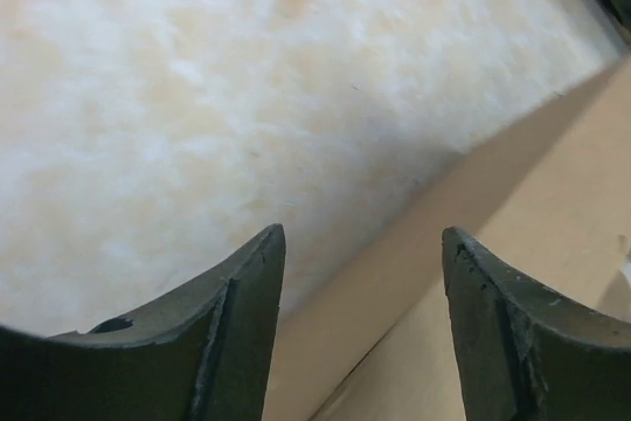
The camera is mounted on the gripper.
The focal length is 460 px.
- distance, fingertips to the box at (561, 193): 108 millimetres
